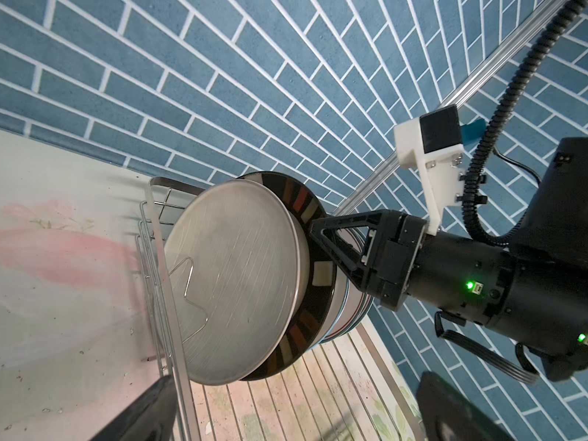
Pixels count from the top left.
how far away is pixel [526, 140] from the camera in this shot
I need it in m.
0.614 metres.
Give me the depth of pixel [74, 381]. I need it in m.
0.222 metres.
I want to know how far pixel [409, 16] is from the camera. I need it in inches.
19.8 inches.
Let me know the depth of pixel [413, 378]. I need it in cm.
66.2 centimetres.
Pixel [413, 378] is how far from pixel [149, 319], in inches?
27.6 inches.
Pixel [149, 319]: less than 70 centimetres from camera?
Yes.
